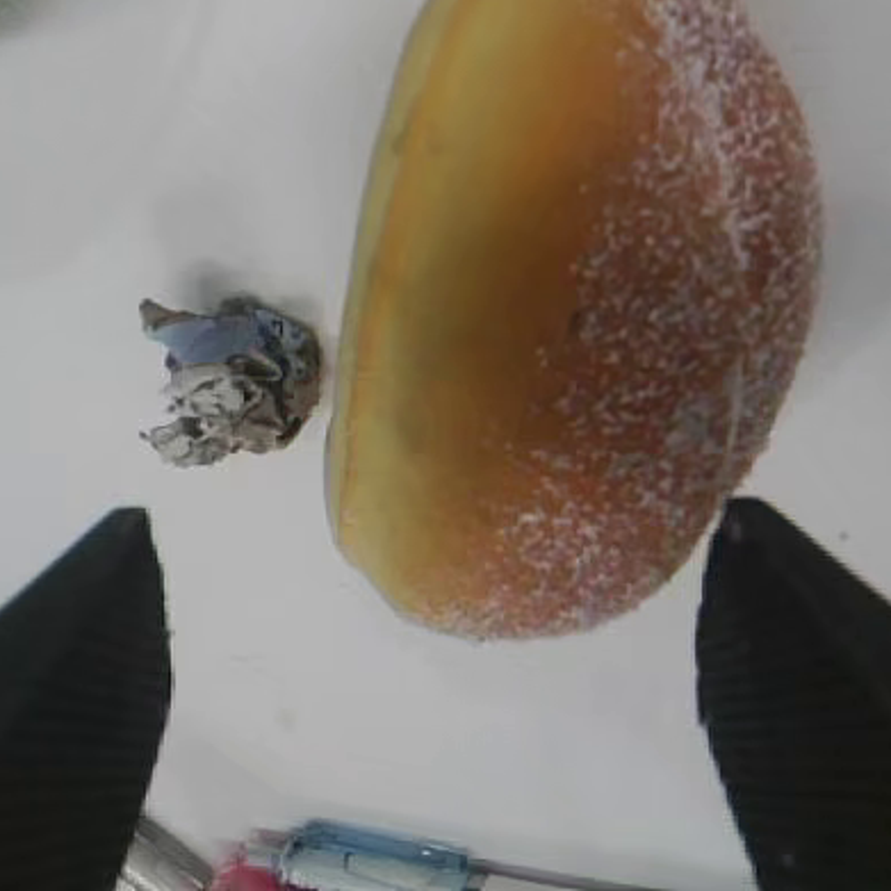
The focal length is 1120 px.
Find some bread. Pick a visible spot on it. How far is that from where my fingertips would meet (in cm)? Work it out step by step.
Where the fingertips would meet: at (425, 536), depth ~ 12.1 cm
Bread: at (579, 304), depth ~ 12.9 cm
Forward = object depth - fingertip depth = 12.9 - 12.1 = 0.8 cm
Right of the fingertips ~ 1.8 cm
Down from the fingertips ~ -2.5 cm
Straight-line distance = sqrt(forward**2 + right**2 + down**2) = sqrt(0.8**2 + 1.8**2 + (-2.5)**2) = 3.2 cm
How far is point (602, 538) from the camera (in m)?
0.140
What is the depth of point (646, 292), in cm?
12.7
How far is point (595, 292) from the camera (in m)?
0.128
